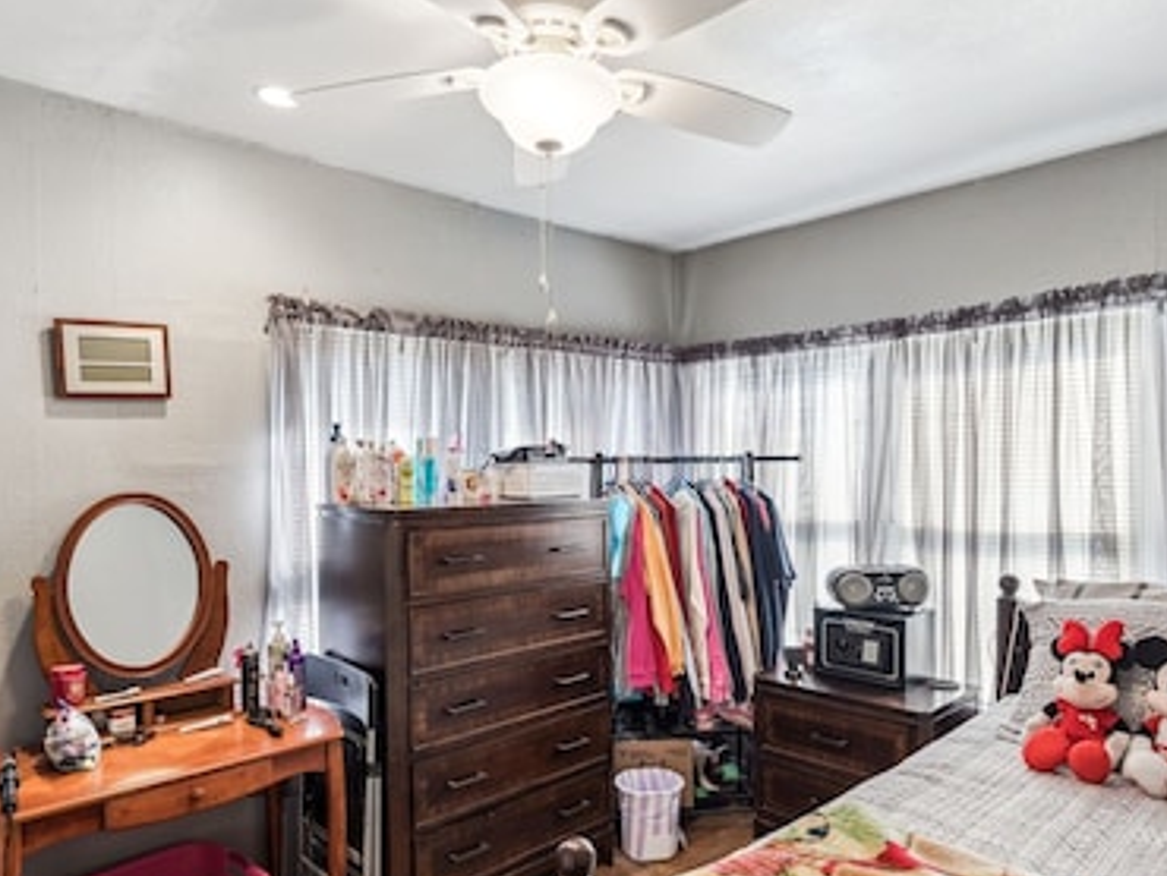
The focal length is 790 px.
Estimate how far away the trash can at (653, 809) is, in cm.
290.6
